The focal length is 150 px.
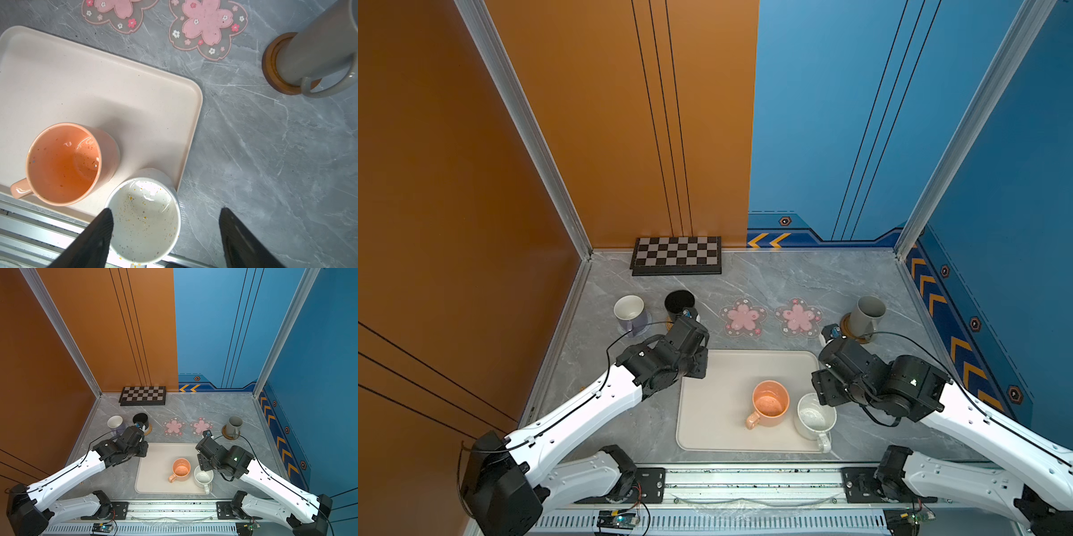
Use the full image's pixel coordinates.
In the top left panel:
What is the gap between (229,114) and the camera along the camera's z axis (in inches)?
11.29

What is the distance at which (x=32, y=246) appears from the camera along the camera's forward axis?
0.244 meters

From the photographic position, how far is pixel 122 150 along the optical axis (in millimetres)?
262

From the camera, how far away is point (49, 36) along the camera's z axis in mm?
249

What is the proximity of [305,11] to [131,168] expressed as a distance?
1.437 feet

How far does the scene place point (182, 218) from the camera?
26.9cm

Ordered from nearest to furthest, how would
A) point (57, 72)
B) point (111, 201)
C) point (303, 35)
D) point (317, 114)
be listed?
point (111, 201)
point (303, 35)
point (57, 72)
point (317, 114)

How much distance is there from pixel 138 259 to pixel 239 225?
0.483 ft

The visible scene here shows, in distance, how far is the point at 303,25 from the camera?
311mm

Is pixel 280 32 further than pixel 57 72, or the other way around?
pixel 280 32

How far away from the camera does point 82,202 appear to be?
0.252 m

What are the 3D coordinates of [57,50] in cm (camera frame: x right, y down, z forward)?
(-22.8, -14.8, 25.9)

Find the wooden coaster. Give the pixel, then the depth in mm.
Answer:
(269,67), 287 mm

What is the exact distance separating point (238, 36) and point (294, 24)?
113 millimetres

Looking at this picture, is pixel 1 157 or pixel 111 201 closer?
pixel 111 201

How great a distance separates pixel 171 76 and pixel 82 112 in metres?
0.172

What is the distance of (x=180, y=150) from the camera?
0.891 ft

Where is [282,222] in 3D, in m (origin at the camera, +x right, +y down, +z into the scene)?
(0.178, 0.145, 0.285)
